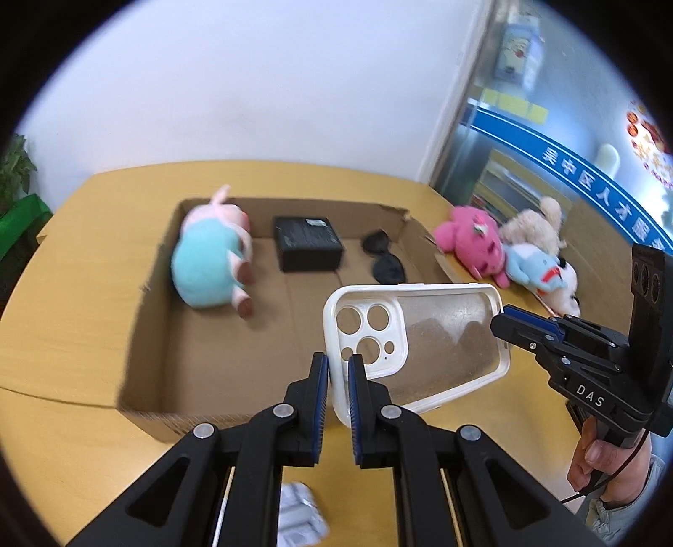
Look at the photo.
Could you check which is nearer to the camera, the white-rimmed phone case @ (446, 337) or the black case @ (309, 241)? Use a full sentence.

In this photo, of the white-rimmed phone case @ (446, 337) and the black case @ (309, 241), the one closer to the camera is the white-rimmed phone case.

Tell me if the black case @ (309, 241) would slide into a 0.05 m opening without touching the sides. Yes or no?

No

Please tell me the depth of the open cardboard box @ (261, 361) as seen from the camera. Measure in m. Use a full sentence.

The open cardboard box @ (261, 361) has a depth from the camera of 0.282 m.

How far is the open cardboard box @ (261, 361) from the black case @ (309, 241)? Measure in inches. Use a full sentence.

The actual distance between the open cardboard box @ (261, 361) and the black case @ (309, 241) is close to 7.8 in.

